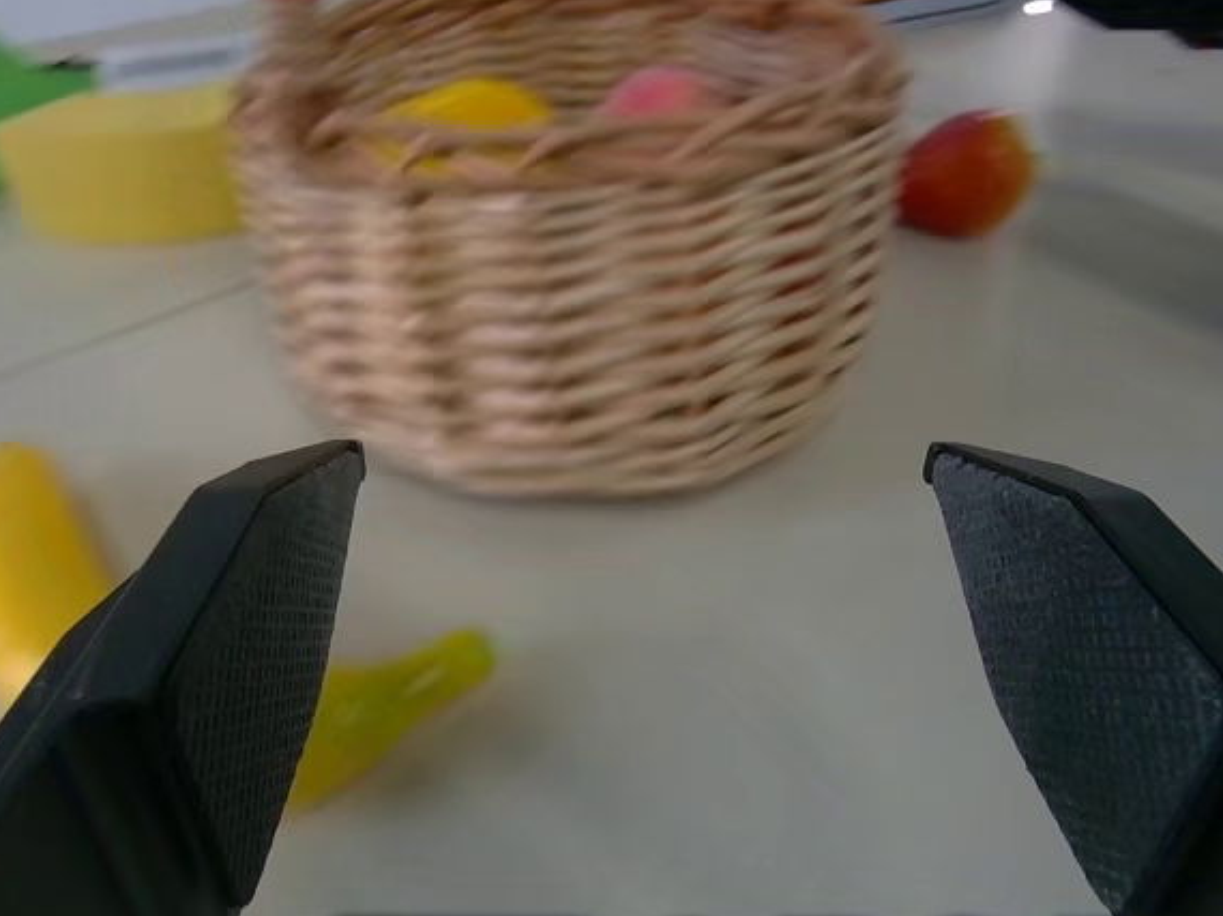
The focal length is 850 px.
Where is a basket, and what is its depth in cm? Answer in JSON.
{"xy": [571, 301], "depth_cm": 19.7}
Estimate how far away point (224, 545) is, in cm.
6.9
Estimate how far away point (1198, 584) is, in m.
0.065
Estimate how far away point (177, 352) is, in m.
0.300
